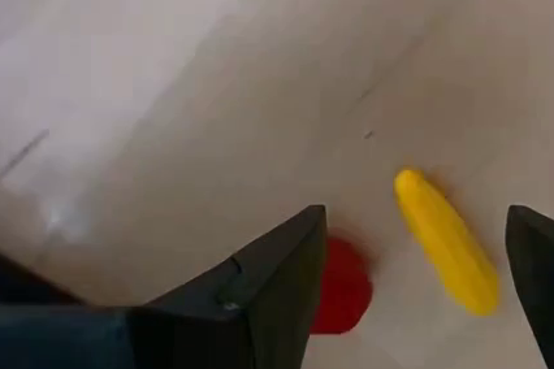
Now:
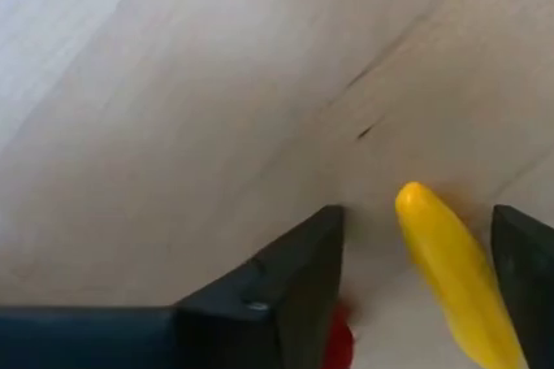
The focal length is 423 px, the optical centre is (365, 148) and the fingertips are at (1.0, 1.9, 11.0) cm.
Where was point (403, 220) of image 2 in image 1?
[401, 198]
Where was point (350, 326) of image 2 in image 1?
[368, 274]
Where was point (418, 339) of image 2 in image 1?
[419, 286]
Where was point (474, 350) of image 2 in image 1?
[458, 296]
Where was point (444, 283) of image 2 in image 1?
[433, 247]
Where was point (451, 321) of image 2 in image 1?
[441, 275]
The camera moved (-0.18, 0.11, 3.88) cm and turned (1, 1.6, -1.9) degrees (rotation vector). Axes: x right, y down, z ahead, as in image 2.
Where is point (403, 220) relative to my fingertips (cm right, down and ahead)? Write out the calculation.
In image 1: (401, 198)
Lens distortion: small
With the camera's turn undone = (401, 198) rotated by (-1, -1.6, 1.9) degrees = (387, 206)
Parallax in x = 387 - 403 = -16 px
Pixels from centre = 387 - 365 = 22 px
Depth = (focal length · move right - pixels from centre · move ahead) / parallax = (423 · (-0.18) - 22 · 3.88) / (-16) = (-76.14 - 85.36) / (-16) = -161.5 / (-16) = 10.1 cm
Right of the camera = (x - centre x) · depth / focal length = (403 - 365) · 10.1 / 423 = 0.9 cm
Down from the camera = (y - centre y) · depth / focal length = (220 - 148) · 10.1 / 423 = 1.7 cm
From the fingertips = (right, down, depth) - fingertips = (0.9, 1.7, 10.1) - (1.0, 1.9, 11.0) = (-0.1, -0.2, -0.9) cm
Would closing now pinch that exact spot? yes
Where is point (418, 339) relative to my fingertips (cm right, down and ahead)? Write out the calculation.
In image 1: (419, 286)
Lens distortion: small
With the camera's turn undone = (419, 286) rotated by (-1, -1.6, 1.9) degrees = (403, 295)
Parallax in y = 295 - 339 = -44 px
Pixels from centre = 295 - 148 = 147 px
Depth = (focal length · move down - pixels from centre · move ahead) / parallax = (423 · 0.11 - 147 · 3.88) / (-44) = (46.53 - 570.36) / (-44) = -523.83 / (-44) = 11.9 cm
Right of the camera = (x - centre x) · depth / focal length = (418 - 365) · 11.9 / 423 = 1.5 cm
Down from the camera = (y - centre y) · depth / focal length = (339 - 148) · 11.9 / 423 = 5.4 cm
From the fingertips = (right, down, depth) - fingertips = (1.5, 5.4, 11.9) - (1.0, 1.9, 11.0) = (0.5, 3.5, 0.9) cm
Would closing now pinch that exact spot? no
